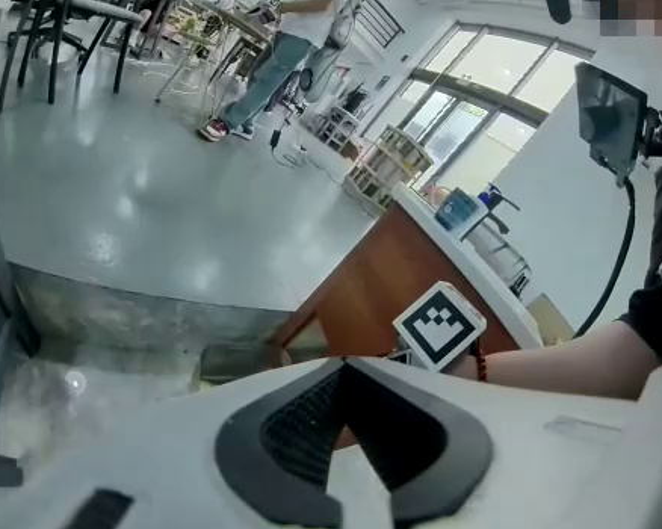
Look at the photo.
Is pixel x=494, y=236 in excess of 5 metres from the lens?
Options: Yes | No
No
Could you estimate how far pixel x=437, y=322 is from the camera?
Options: 0.32 metres | 0.51 metres | 0.82 metres | 0.20 metres
0.20 metres
how far behind pixel x=381, y=330, depth-wise, is pixel x=458, y=139?
Options: 4.98 metres | 0.89 metres | 1.58 metres | 2.80 metres
2.80 metres
